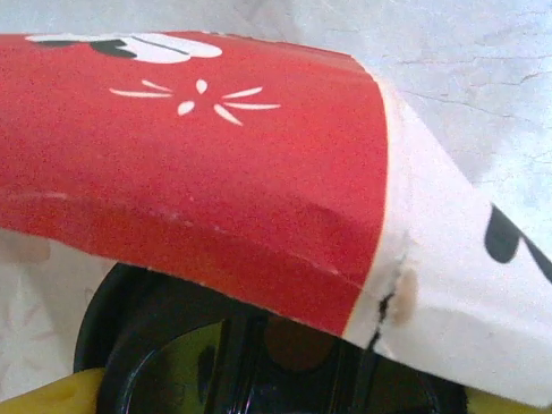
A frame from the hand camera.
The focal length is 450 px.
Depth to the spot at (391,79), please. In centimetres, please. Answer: 30.0
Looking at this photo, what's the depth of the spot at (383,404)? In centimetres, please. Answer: 7.7
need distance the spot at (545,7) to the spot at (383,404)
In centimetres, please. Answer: 30.4
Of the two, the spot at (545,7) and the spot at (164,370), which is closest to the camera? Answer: spot at (164,370)
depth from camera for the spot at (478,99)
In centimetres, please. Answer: 30.0
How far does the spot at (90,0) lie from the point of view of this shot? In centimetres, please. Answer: 30.1
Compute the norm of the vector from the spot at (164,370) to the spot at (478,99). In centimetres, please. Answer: 28.9
